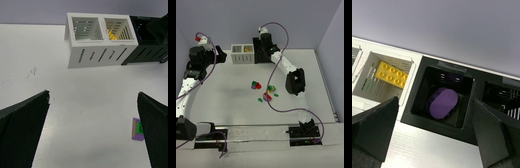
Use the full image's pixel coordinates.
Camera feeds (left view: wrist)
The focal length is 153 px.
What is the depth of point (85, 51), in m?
0.404
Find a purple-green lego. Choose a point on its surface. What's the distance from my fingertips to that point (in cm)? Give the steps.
Where the fingertips would meet: pixel (92, 93), depth: about 14.9 cm
Purple-green lego: pixel (136, 129), depth: about 45.3 cm
Ahead = object depth - fingertip depth = 45.3 - 14.9 = 30.4 cm
Right of the fingertips: about 12.0 cm
Down from the fingertips: about 14.3 cm
Total distance = sqrt(ahead^2 + right^2 + down^2) = sqrt(30.4^2 + 12.0^2 + 14.3^2) = 35.7 cm
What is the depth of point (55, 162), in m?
0.378
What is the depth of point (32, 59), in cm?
46.8
